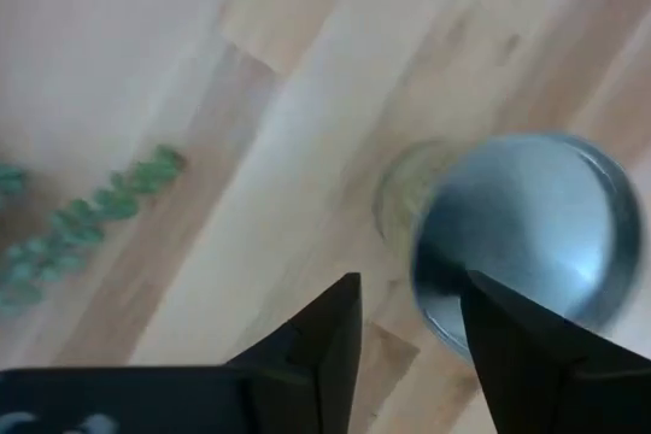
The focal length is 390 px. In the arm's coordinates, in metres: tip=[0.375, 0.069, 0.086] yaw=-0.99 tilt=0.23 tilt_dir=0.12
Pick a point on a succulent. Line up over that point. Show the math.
Succulent: pixel (46, 257)
Where the gripper would land: (411, 289)
Gap right in the image ≈ -0.146 m
Gap up in the image ≈ -0.004 m
Image right, in the arm's axes = (cos(yaw), sin(yaw)) = (cos(-0.99), sin(-0.99)) = (0.549, -0.836)
Image up, in the arm's axes = (-sin(yaw), cos(yaw)) = (0.836, 0.549)
Move = gap right × image right + gap up × image up = -0.146 × (0.549, -0.836) + (-0.004) × (0.836, 0.549) = (-0.083, 0.120) m
Goal = tip + move = (0.375, 0.069) + (-0.083, 0.120) = (0.292, 0.189) m
Length of the move = √((-0.083)² + 0.120²) = 0.146 m
Lined up to begin with (within 0.02 m)? 0.146 ≥ 0.02, so no
